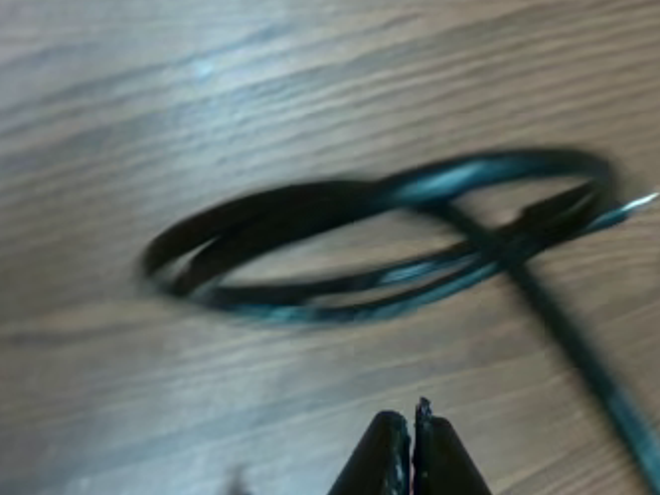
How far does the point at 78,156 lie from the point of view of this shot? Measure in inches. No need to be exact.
Roughly 12 inches from the viewpoint.

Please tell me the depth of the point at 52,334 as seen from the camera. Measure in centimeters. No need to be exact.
Roughly 32 centimeters.

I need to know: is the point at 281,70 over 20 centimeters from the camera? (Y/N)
Y.

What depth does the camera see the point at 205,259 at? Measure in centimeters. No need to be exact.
Depth: 33 centimeters.

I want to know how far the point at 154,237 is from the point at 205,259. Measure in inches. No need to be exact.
Looks like 1 inch.

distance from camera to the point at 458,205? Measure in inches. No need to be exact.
The camera is 14 inches from the point at 458,205.

